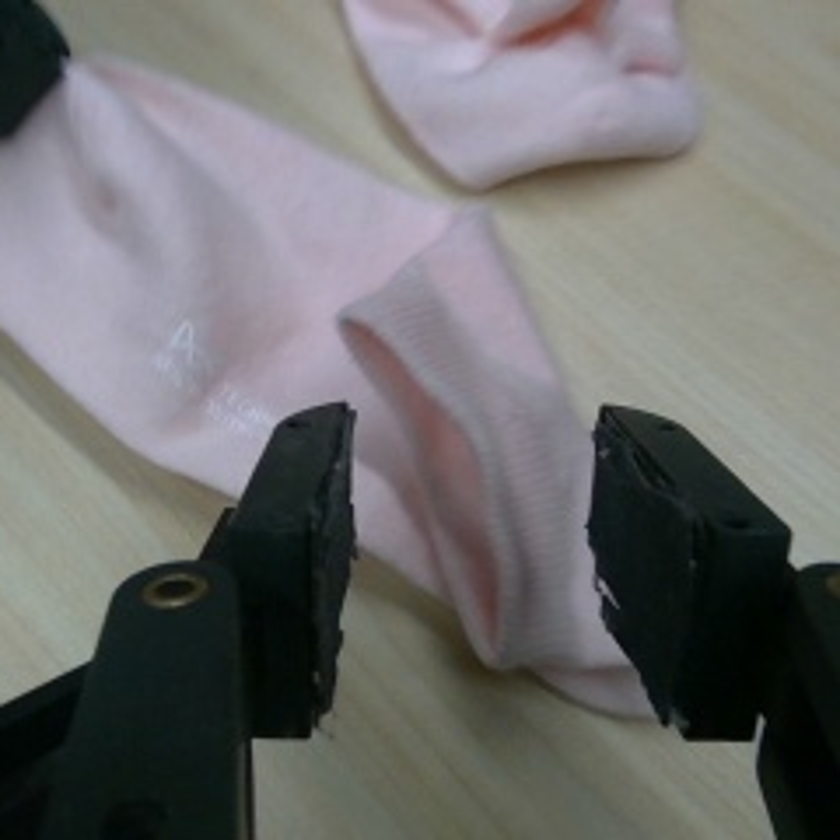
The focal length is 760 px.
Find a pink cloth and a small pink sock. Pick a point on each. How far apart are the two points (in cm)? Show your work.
Pink cloth: at (225, 288), depth ≈ 14.5 cm
Small pink sock: at (530, 85), depth ≈ 16.3 cm
Difference in the image plane ≈ 7.7 cm
Depth difference = 16.3 - 14.5 = 1.8 cm
Distance = √(difference in the image plane² + depth difference²) = √(7.7² + 1.8²) = 7.9 cm
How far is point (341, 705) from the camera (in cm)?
13.4
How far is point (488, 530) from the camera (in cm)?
10.2
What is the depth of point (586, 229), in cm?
17.1
